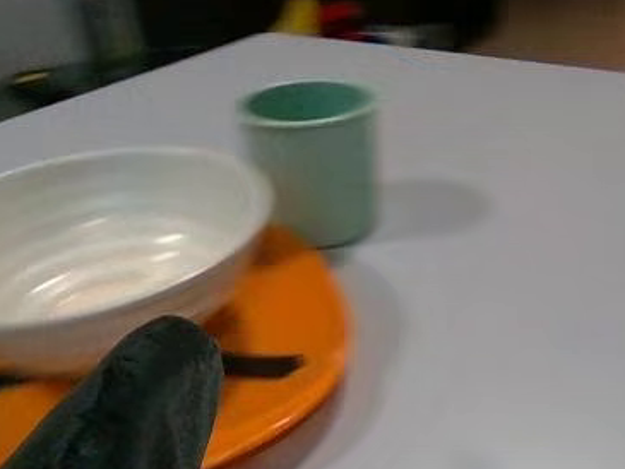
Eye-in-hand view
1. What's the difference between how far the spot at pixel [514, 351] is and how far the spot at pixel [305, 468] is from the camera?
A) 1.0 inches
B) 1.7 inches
B
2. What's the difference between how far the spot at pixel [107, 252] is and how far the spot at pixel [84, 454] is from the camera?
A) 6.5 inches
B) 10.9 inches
B
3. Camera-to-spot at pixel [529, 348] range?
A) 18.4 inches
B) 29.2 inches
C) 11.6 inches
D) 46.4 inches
C
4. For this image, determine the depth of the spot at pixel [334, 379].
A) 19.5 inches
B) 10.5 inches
B
